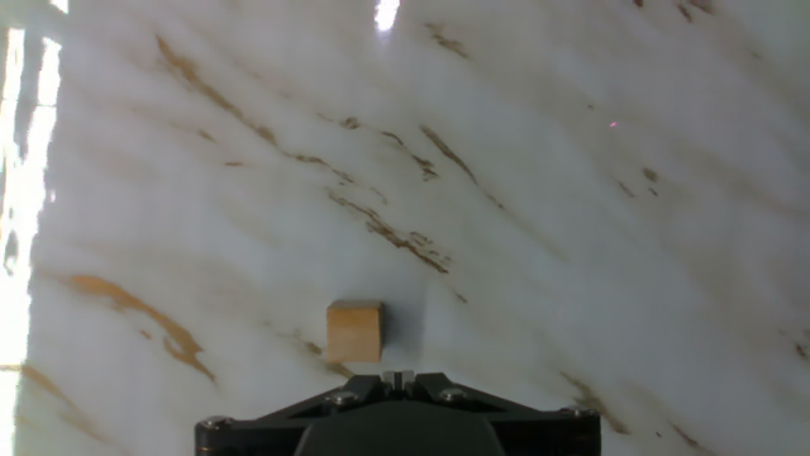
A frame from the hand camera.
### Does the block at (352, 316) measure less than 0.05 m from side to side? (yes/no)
yes

